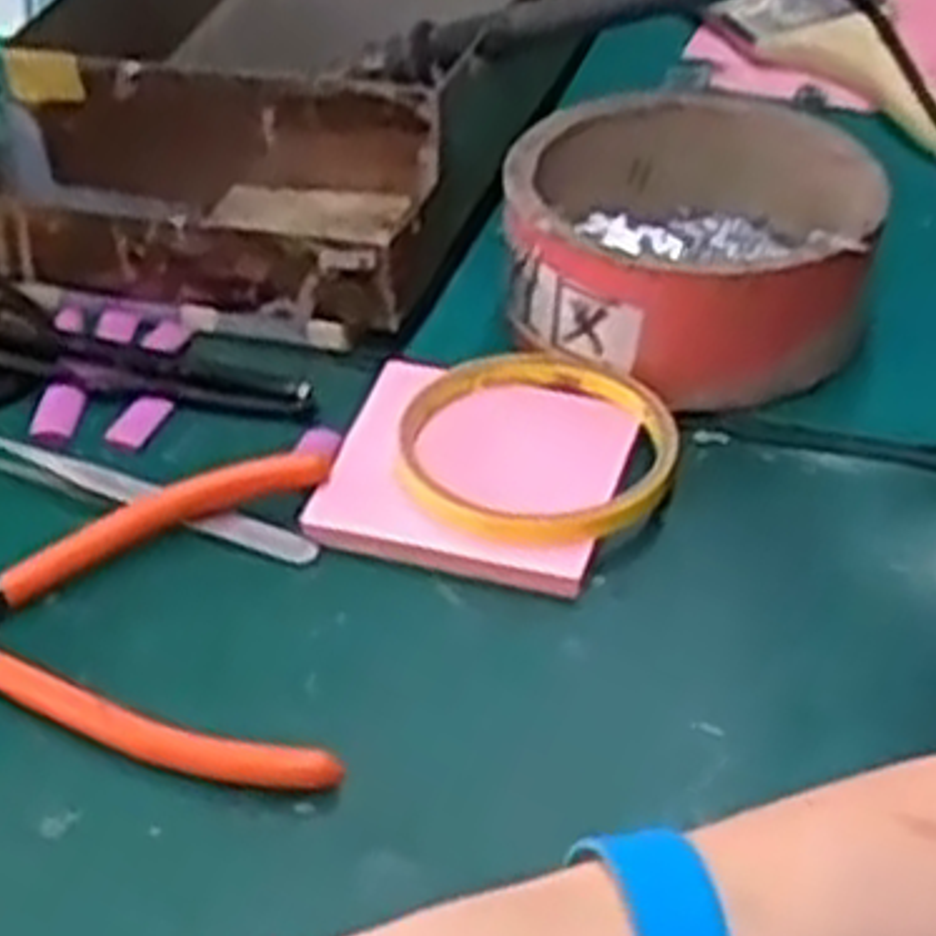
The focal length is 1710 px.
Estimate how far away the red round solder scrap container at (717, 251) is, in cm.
57.8
